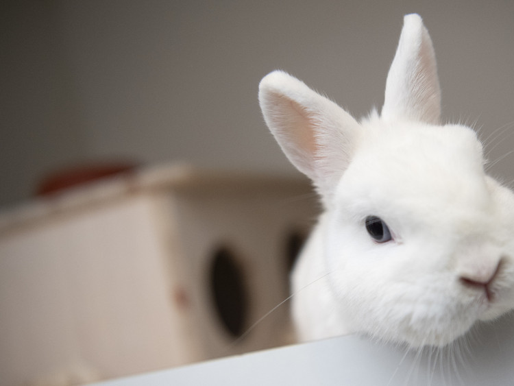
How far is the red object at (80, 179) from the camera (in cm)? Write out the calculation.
Endpoints: (34, 191), (135, 162)
Physical size: about 9.6 cm
Size in the image = sqrt((135 - 34)^2 + (191 - 162)^2) = 105 px
Focal length: about 1020 px
Depth = focal length * physical size / size in the image = 1020 * 9.6 / 105 = 93.3 cm
